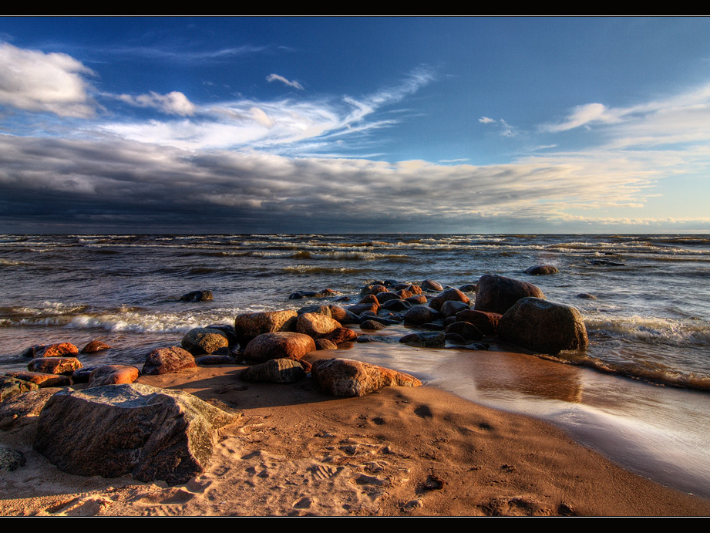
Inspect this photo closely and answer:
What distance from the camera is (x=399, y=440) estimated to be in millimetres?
2701

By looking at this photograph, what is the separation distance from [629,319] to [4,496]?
8836 millimetres

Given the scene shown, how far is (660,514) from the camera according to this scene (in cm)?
204

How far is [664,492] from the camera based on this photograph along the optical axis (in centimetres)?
218

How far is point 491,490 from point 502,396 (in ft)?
5.65

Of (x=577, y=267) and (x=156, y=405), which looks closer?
(x=156, y=405)

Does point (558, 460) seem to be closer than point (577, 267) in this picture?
Yes

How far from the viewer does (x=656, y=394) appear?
3886 millimetres

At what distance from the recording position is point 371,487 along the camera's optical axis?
2077 mm

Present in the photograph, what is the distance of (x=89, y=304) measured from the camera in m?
9.07

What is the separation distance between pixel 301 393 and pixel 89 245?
153ft

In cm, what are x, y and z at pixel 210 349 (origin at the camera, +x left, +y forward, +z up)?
(224, 543, -129)

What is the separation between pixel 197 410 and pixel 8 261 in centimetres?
2656

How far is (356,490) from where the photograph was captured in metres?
2.05

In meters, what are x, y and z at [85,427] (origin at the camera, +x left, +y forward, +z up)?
(1.83, 2.40, -1.10)

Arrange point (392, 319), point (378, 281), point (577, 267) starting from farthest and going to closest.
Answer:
point (577, 267), point (378, 281), point (392, 319)

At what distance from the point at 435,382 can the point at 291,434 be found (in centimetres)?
194

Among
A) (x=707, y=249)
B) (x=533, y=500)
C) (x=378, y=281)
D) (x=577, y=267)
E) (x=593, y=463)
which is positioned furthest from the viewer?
(x=707, y=249)

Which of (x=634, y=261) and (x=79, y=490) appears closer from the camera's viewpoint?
(x=79, y=490)

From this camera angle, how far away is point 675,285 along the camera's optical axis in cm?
1192

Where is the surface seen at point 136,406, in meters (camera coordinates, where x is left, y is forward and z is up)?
(1.53, 2.47, -0.98)

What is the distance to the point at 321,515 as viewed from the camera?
1.89m

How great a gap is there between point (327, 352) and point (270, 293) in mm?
6043
